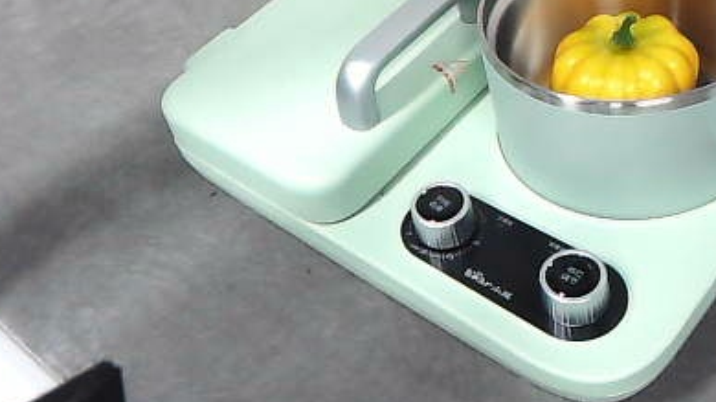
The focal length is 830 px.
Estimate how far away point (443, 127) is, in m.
0.507
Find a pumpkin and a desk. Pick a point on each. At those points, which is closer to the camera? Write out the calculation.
Pumpkin: pixel (625, 57), depth ~ 45.0 cm
Desk: pixel (101, 79), depth ~ 70.4 cm
Compare the depths: 45.0 < 70.4
Answer: pumpkin
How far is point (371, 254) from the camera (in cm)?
45.7
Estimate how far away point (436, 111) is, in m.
0.496
